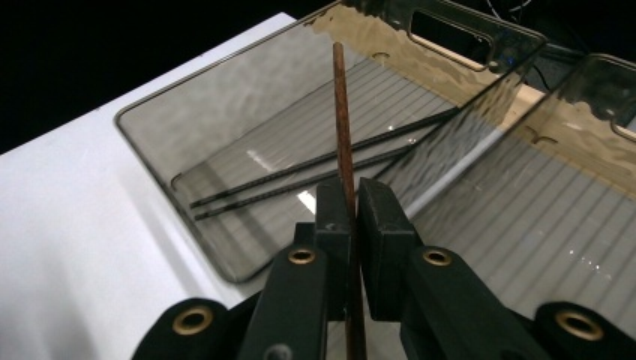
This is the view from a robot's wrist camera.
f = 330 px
1. What's the camera depth reading for point [615, 123], in centimetres?
22.3 centimetres
2. what depth is point [588, 33] at
I need it in centimetres.
123.9 centimetres
3. What is the distance between point [615, 123] and point [620, 318], measured point to point, in centimetres?
12.8 centimetres
4. From the camera, how far is point [209, 72], in centimetres?
24.0 centimetres
5. Order point [620, 318] and point [63, 183] by distance to the camera: which is closest?
Point [620, 318]
6. Can you tell how far point [492, 251] is from the camera, in centimetres?
21.3 centimetres
7. I'd like the distance from the camera to point [156, 141]. I need it in centimetres.
24.4 centimetres
8. Please determine how far apart point [63, 183] and point [209, 72] are. I need it in centimetres.
17.0 centimetres
